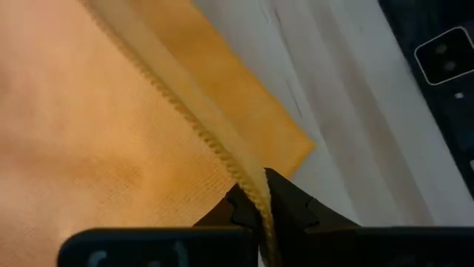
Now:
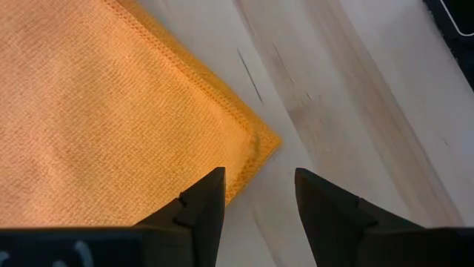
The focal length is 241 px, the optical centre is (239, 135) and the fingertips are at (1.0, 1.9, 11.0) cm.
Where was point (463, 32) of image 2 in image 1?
[431, 82]
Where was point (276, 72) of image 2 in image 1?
[311, 96]
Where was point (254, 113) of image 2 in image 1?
[296, 125]
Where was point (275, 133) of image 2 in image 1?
[310, 139]
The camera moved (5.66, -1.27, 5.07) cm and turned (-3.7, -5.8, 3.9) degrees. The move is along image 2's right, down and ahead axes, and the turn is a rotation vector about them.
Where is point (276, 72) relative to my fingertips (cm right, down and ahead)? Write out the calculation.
Match in image 1: (311, 96)
Lens distortion: small
With the camera's turn undone = (311, 96) rotated by (3.7, 5.8, -3.9) degrees = (336, 72)
Shift in x = 336 − 276 = 60 px
Pixels from centre = 336 − 239 = 97 px
Depth = (focal length × move right − pixels from centre × move ahead) / shift = (241 × 5.66 − 97 × 5.07) / 60 = (1364.06 − 491.79) / 60 = 872.27 / 60 = 14.5 cm
Right of the camera = (x − centre x) × depth / focal length = (276 − 239) × 14.5 / 241 = 2.2 cm
Down from the camera = (y − centre y) × depth / focal length = (72 − 135) × 14.5 / 241 = -3.8 cm
From the fingertips = (right, down, depth) − fingertips = (2.2, -3.8, 14.5) − (1.0, 1.9, 11.0) = (1.2, -5.7, 3.5) cm
Between the fingers? no
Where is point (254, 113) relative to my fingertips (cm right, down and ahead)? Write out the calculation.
Match in image 1: (296, 125)
Lens distortion: small
With the camera's turn undone = (296, 125) rotated by (3.7, 5.8, -3.9) degrees = (321, 104)
Shift in x = 321 − 254 = 67 px
Pixels from centre = 321 − 239 = 82 px
Depth = (focal length × move right − pixels from centre × move ahead) / shift = (241 × 5.66 − 82 × 5.07) / 67 = (1364.06 − 415.74) / 67 = 948.32 / 67 = 14.2 cm
Right of the camera = (x − centre x) × depth / focal length = (254 − 239) × 14.2 / 241 = 0.9 cm
Down from the camera = (y − centre y) × depth / focal length = (113 − 135) × 14.2 / 241 = -1.3 cm
From the fingertips = (right, down, depth) − fingertips = (0.9, -1.3, 14.2) − (1.0, 1.9, 11.0) = (-0.1, -3.2, 3.2) cm
Between the fingers? no
